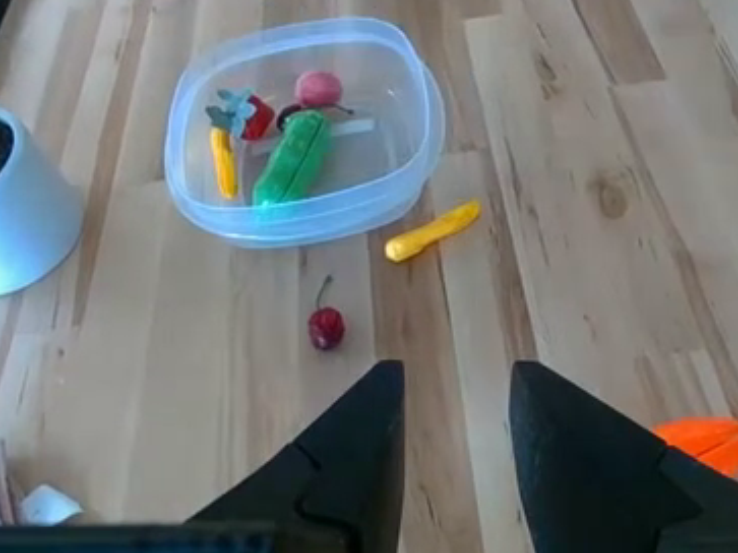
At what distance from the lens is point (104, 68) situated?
1.833 feet

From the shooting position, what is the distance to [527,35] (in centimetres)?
50.3

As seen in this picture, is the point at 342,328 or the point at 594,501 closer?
the point at 594,501

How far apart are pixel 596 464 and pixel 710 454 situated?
0.260 meters

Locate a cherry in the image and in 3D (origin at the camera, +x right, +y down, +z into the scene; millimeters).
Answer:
(328,328), at (-22, 29, 368)

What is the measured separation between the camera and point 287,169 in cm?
42.6

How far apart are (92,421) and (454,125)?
0.297 metres

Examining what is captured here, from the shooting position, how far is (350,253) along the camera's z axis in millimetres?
411

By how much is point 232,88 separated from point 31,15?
0.248 meters

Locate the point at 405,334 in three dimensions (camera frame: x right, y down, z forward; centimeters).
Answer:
(2.1, 3.3, 37.4)

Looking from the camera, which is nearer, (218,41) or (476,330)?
(476,330)

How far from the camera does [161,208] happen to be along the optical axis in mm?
458

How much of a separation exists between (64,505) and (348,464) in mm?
328

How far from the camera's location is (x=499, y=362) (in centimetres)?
35.5

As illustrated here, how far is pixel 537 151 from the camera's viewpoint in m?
0.434

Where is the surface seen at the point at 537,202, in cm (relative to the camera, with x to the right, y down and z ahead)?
(10.7, -4.7, 41.1)

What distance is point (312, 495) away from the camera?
6.4 cm

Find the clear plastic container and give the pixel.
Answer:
(297, 129)

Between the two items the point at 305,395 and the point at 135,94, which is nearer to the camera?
the point at 305,395
